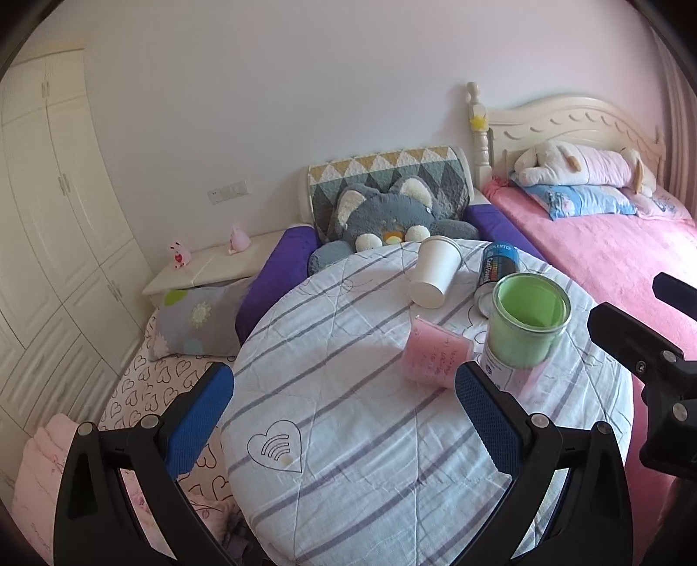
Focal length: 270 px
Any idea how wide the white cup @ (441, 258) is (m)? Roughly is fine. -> 0.06 m
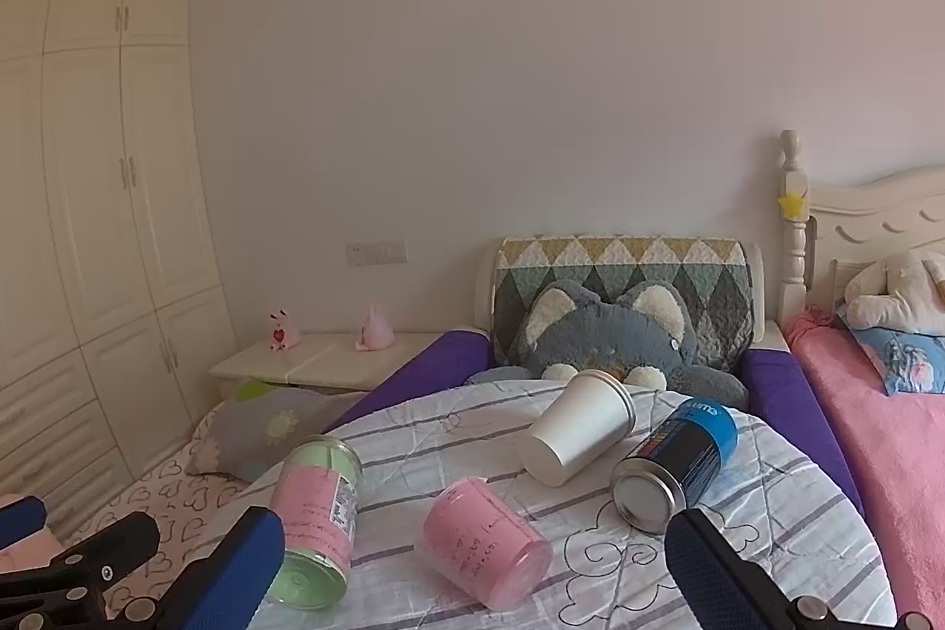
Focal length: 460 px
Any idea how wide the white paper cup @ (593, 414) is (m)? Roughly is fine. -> 0.06 m
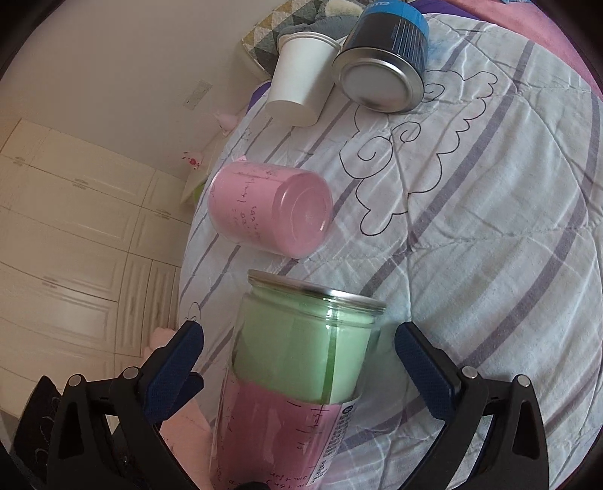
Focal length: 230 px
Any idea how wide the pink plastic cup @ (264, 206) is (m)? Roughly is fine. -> 0.05 m
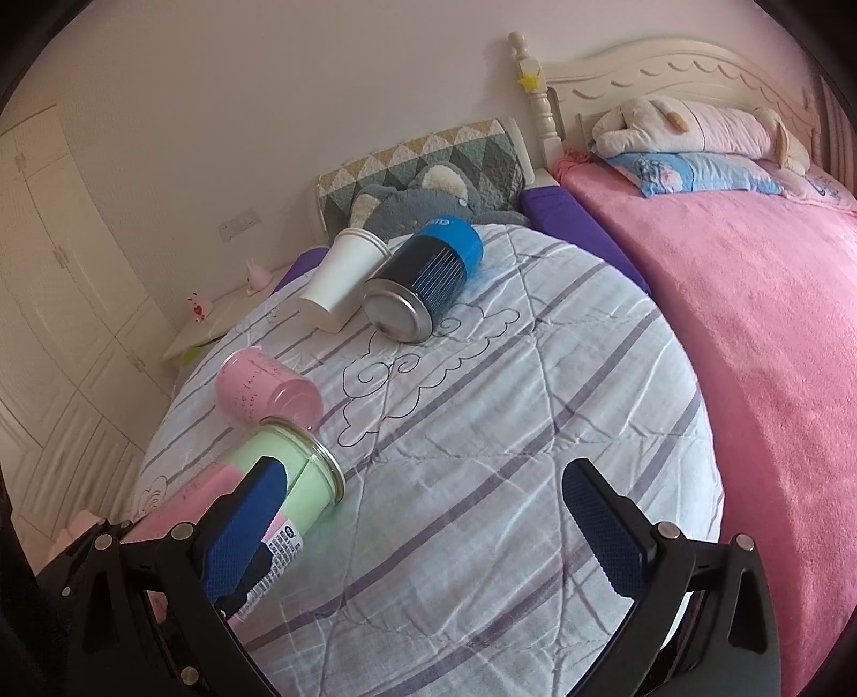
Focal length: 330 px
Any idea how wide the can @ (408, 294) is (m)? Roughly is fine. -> 0.06 m
